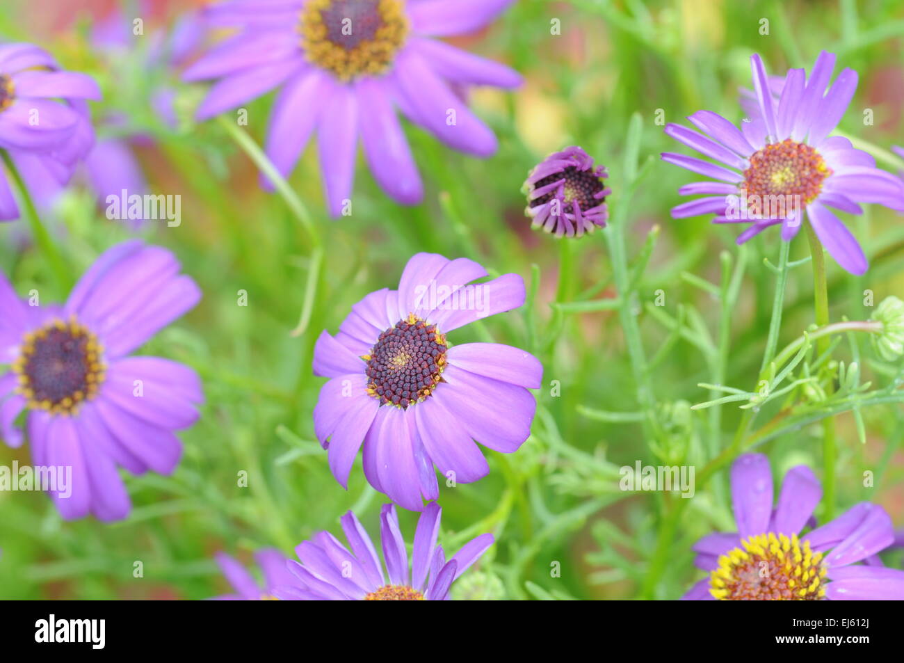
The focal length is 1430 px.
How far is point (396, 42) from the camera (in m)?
0.168
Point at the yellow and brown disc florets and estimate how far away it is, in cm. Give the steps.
Pixel: (769, 571)
Edge pixels: (711, 574), (825, 568)
Apparent span = √((825 − 711)² + (574 − 568)²) = 114 px
True span ≈ 1.1 cm
Depth = focal length × true span / apparent span = 1430 × 1.1 / 114 = 13.8 cm
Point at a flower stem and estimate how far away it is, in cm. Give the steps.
Pixel: (823, 346)
Edge pixels: (807, 222), (832, 517)
Apparent span = √((832 − 807)² + (517 − 222)²) = 296 px
True span ≈ 2.7 cm
Depth = focal length × true span / apparent span = 1430 × 2.7 / 296 = 13.0 cm
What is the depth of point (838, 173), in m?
0.125
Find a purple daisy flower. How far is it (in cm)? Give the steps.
Pixel: (424, 382)
Edge pixels: (370, 481), (484, 270)
Apparent span = √((484 − 370)² + (481 − 270)²) = 240 px
True span ≈ 2.2 cm
Depth = focal length × true span / apparent span = 1430 × 2.2 / 240 = 13.1 cm
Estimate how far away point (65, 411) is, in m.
0.159
